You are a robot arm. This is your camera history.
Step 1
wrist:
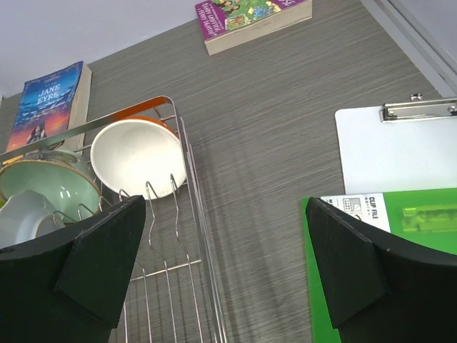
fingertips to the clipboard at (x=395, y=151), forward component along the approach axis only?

169 mm.

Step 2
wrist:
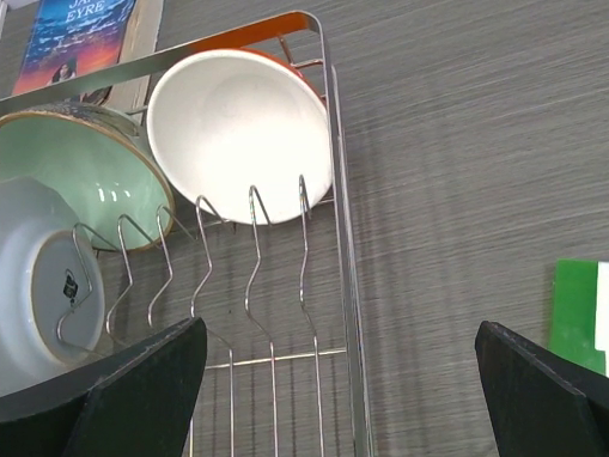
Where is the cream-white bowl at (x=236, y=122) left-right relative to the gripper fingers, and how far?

Left: 67 mm.

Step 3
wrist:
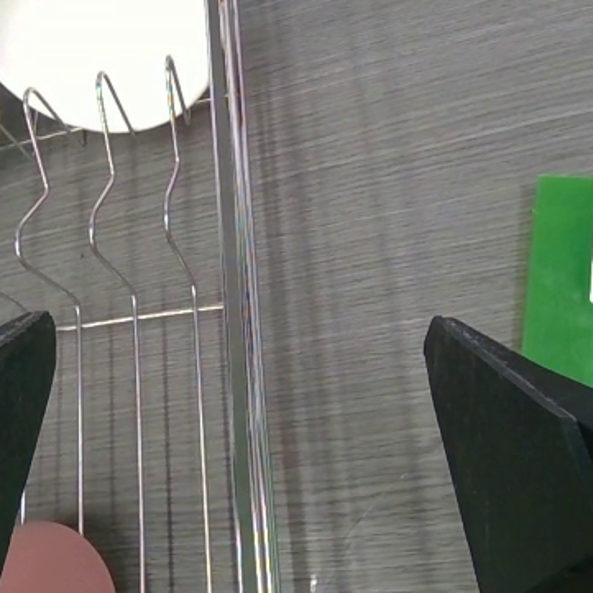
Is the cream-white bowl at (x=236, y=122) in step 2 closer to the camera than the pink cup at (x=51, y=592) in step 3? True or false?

False.

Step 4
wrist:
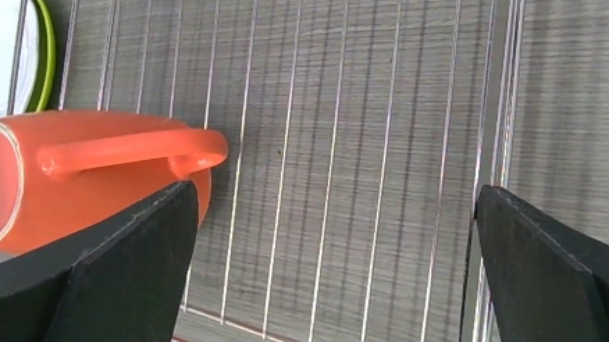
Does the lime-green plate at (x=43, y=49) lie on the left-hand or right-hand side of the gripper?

Left.

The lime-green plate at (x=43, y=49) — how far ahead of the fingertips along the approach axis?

238 mm.

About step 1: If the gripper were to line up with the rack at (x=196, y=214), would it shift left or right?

Left.

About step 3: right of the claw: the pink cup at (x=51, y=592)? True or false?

False.

